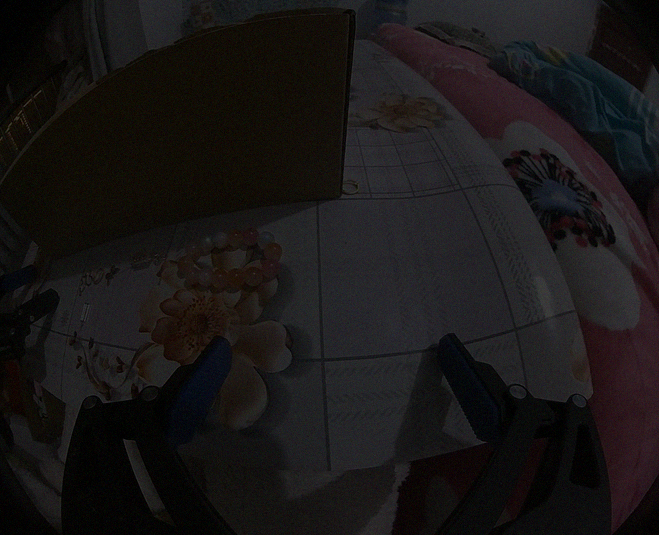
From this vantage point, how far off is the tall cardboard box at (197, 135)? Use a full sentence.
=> The tall cardboard box at (197, 135) has a depth from the camera of 9.6 centimetres.
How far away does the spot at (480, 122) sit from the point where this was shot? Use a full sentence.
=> The range from the camera to the spot at (480, 122) is 20.6 centimetres.
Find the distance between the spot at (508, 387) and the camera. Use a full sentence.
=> The spot at (508, 387) has a depth from the camera of 6.3 centimetres.
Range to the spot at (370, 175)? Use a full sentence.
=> The distance between the lens and the spot at (370, 175) is 16.6 centimetres.
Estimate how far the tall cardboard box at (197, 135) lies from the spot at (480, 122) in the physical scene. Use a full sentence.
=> The 3D distance between the spot at (480, 122) and the tall cardboard box at (197, 135) comes to 26.3 centimetres.
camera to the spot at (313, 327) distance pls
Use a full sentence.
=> From the viewpoint of this photo, the spot at (313, 327) is 11.8 centimetres away.
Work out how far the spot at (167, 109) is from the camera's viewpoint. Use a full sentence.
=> The range from the camera to the spot at (167, 109) is 7.7 centimetres.
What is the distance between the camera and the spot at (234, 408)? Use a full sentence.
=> The scene depth at the spot at (234, 408) is 9.7 centimetres.
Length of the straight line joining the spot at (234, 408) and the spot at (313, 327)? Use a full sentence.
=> A straight line from the spot at (234, 408) to the spot at (313, 327) would be 5.5 centimetres long.
